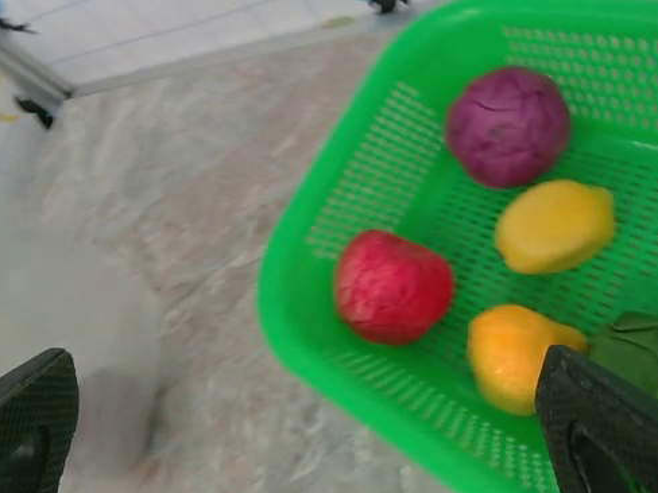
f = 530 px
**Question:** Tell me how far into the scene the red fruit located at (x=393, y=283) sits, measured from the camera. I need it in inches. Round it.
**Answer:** 12in.

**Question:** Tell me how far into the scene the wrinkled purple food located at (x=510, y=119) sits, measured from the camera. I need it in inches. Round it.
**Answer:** 13in.

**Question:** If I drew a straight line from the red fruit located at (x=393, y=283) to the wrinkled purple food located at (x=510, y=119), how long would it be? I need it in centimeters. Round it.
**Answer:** 12cm.

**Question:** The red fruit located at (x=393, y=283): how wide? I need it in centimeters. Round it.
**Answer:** 7cm.

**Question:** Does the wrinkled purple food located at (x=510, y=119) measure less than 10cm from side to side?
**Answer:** Yes.

